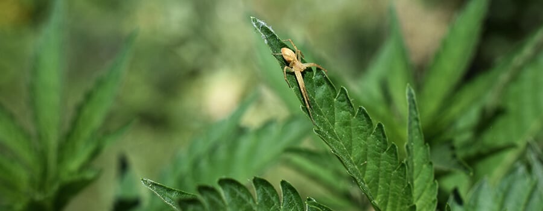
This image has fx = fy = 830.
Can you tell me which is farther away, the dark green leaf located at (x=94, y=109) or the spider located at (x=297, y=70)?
The dark green leaf is further.
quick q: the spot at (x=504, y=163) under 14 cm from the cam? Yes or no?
no
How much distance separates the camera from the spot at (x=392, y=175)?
I'd say 23.3 cm.
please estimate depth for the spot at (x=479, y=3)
The spot at (x=479, y=3) sits about 31.0 cm away.
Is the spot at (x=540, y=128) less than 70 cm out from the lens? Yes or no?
yes
